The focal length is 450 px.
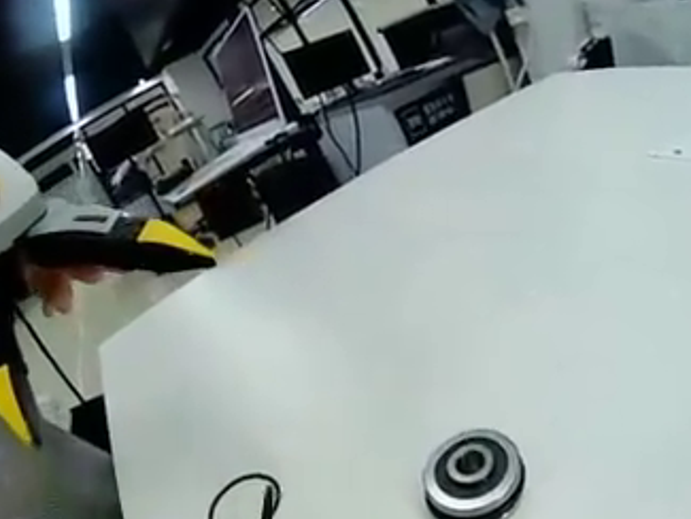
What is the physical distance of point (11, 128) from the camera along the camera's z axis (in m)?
3.949

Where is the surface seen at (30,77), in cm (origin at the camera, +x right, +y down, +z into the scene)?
(-294.5, -198.9, 343.0)

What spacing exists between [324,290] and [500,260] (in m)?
0.161

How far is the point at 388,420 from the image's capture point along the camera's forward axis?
23.2 cm

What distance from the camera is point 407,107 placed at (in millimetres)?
2193

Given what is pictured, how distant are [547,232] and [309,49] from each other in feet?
8.791

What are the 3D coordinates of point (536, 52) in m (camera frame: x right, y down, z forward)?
(1.124, -1.190, 2.205)

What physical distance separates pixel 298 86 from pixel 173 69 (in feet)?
9.526

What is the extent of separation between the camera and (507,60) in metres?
2.319

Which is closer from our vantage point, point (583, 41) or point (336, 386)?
point (336, 386)

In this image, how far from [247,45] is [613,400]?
2.713ft

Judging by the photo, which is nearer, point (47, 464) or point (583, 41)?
point (47, 464)

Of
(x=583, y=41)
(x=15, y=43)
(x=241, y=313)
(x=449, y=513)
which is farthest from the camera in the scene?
(x=15, y=43)

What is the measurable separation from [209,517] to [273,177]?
2623 mm

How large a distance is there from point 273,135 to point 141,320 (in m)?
0.392

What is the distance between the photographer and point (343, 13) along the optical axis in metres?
4.063

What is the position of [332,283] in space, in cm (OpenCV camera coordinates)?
(-1.2, 2.2, 41.3)

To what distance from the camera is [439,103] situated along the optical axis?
2.252 meters

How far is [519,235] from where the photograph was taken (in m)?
0.357

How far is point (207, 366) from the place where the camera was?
367 mm

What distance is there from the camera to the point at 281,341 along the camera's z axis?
355 millimetres

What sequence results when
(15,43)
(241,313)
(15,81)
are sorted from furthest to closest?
1. (15,81)
2. (15,43)
3. (241,313)

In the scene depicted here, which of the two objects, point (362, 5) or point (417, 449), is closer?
point (417, 449)
